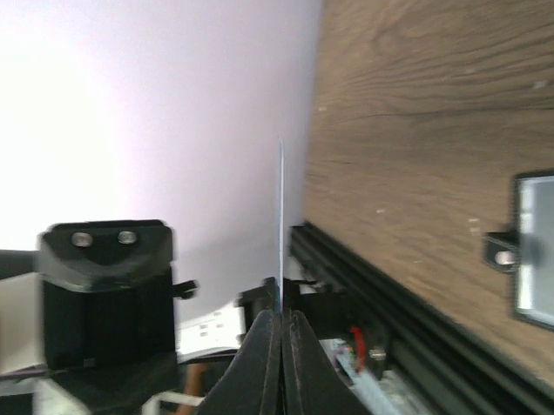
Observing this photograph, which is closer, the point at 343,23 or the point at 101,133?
the point at 343,23

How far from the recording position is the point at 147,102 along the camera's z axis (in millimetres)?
631

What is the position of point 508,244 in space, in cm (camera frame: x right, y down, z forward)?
(16.2, 2.6, 23.7)

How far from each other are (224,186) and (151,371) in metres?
0.563

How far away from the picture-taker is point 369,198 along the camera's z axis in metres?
0.439

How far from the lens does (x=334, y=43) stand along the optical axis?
55.4 cm

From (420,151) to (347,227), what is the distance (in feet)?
0.579

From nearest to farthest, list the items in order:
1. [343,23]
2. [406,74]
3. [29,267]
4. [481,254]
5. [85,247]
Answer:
[85,247]
[29,267]
[481,254]
[406,74]
[343,23]

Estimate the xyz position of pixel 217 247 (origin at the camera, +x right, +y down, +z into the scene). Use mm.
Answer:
(-127, 85, 726)

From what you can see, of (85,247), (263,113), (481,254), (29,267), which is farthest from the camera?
(263,113)

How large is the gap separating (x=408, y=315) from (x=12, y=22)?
73.0 centimetres

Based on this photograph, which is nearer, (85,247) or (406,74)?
(85,247)

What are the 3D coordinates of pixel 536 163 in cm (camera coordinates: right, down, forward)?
(17.9, -3.0, 23.3)

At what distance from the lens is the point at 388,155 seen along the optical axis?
1.323 ft

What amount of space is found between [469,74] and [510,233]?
140 mm

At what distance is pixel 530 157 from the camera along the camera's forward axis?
0.237 meters

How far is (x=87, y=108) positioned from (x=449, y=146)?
59.1cm

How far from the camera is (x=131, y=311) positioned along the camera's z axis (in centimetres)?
19.1

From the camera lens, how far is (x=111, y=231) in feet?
0.601

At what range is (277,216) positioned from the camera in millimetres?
746

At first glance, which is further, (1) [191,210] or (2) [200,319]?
(1) [191,210]

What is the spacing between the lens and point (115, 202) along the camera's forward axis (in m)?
0.653

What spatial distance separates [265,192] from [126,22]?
0.405 m
